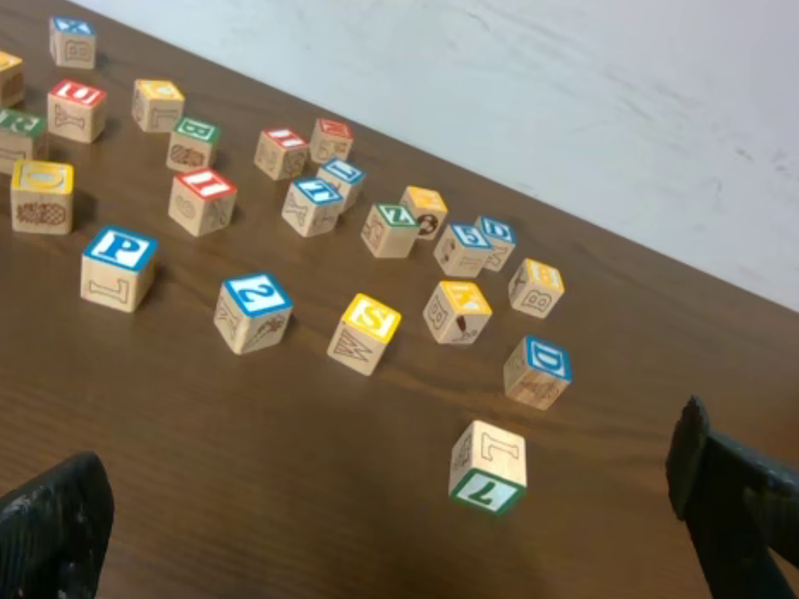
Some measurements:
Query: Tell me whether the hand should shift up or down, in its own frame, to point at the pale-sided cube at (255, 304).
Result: down
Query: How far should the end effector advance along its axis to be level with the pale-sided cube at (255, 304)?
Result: approx. 19.4 centimeters
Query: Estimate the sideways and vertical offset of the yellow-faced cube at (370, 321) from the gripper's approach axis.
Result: left: 0.6 centimeters, down: 7.9 centimeters
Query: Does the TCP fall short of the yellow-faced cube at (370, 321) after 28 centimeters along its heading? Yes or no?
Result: no
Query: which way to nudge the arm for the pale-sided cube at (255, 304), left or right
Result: left
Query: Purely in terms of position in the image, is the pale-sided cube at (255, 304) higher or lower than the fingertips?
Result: higher
